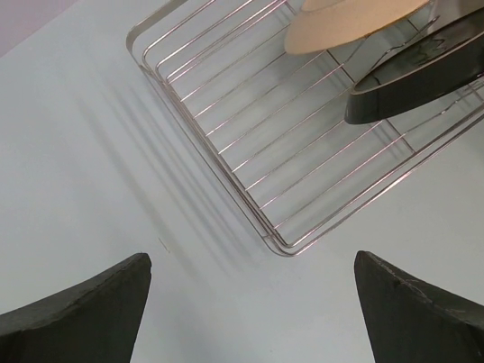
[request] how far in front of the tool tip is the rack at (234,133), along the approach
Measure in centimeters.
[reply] 30
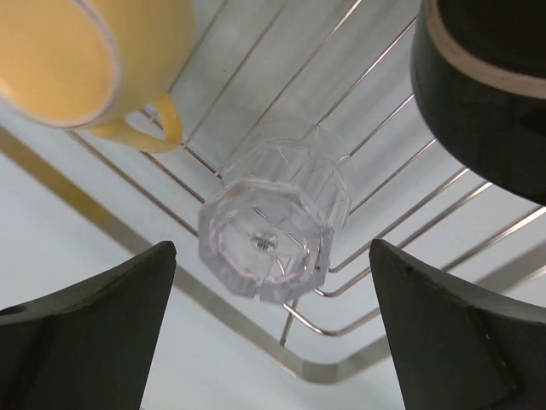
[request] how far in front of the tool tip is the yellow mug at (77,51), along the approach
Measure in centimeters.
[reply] 4
